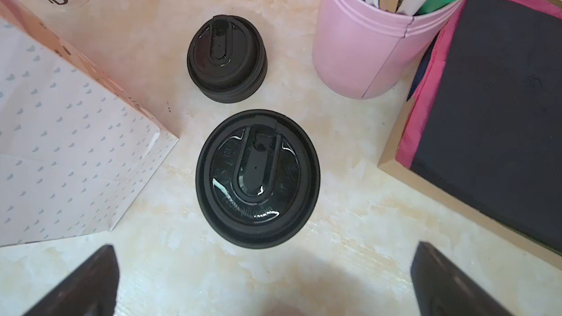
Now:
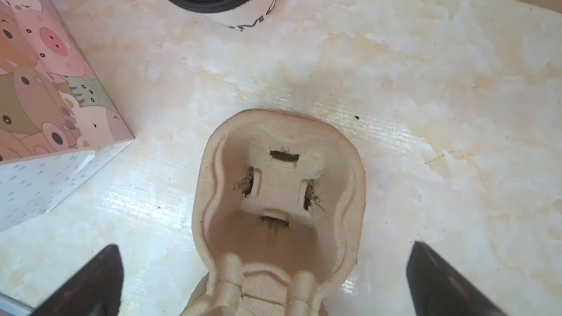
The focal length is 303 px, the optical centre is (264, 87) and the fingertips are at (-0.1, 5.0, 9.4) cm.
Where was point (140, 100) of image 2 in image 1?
[156, 267]
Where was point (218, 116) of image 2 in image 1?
[227, 302]
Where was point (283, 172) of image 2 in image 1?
out of view
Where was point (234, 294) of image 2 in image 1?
out of view
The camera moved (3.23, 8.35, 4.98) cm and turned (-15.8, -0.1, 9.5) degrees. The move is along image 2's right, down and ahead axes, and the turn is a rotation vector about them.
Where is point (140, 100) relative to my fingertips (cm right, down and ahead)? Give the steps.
Same point in image 1: (156, 267)
Lens distortion: small, but non-square pixels can throw off triangulation
Depth by eye: about 28.9 cm
Right of the camera = (x - centre x) * depth / focal length = (140 - 264) * 28.9 / 303 = -11.8 cm
Down from the camera = (y - centre y) * depth / focal length = (100 - 87) * 28.9 / 303 = 1.2 cm
From the fingertips = (right, down, depth) - fingertips = (-11.8, 1.2, 28.9) - (-0.1, 5.0, 9.4) = (-11.7, -3.8, 19.5) cm
Between the fingers? no
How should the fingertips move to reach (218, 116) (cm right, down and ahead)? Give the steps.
Same point in image 1: (227, 302)
Lens distortion: small, but non-square pixels can throw off triangulation
Depth by eye: about 27.9 cm
Right of the camera: about -4.2 cm
Down from the camera: about 2.5 cm
From the fingertips = (right, down, depth) - fingertips = (-4.2, 2.5, 27.9) - (-0.1, 5.0, 9.4) = (-4.1, -2.5, 18.5) cm
Between the fingers? no
